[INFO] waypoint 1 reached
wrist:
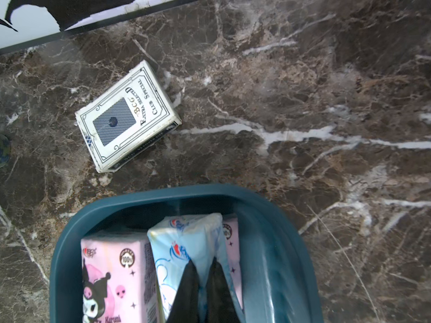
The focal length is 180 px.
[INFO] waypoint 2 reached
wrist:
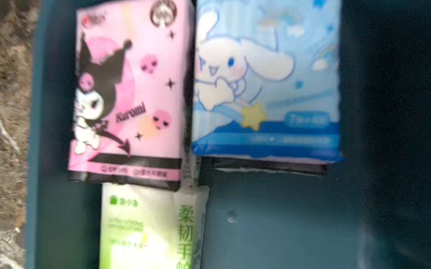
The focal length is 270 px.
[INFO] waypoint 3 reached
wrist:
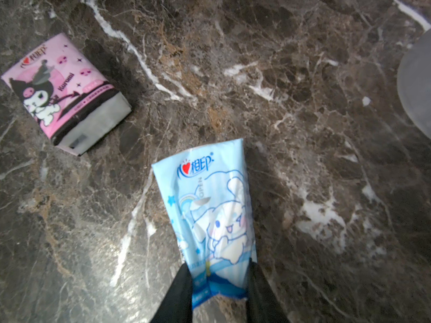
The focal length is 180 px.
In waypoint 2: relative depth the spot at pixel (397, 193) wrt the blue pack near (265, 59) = 4.3 cm.
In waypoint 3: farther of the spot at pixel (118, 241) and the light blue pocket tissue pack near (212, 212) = The spot at pixel (118, 241).
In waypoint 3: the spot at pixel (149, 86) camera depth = 15.2 cm.
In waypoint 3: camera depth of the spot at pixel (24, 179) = 14.5 cm.
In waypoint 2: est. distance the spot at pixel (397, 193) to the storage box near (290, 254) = 5.9 cm.
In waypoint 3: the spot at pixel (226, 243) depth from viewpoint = 8.6 cm.
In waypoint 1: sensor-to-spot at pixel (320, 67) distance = 17.3 cm.
